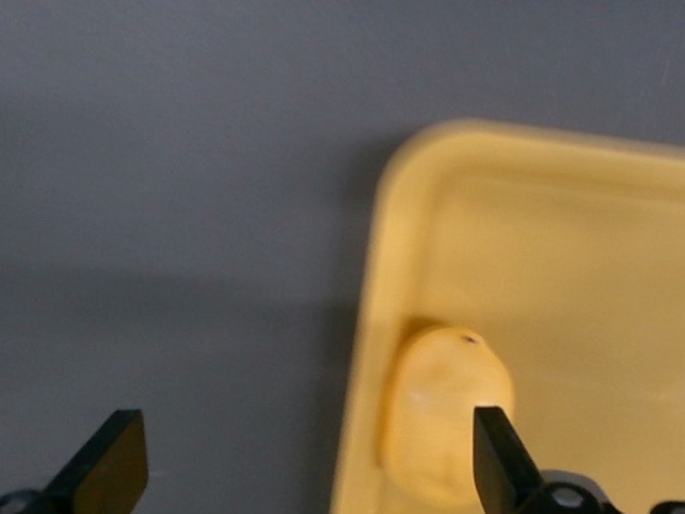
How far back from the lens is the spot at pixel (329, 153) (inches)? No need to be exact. 10
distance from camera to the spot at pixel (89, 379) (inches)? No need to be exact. 12
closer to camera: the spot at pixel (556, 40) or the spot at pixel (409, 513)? spot at pixel (556, 40)
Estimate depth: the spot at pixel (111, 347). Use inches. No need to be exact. 12
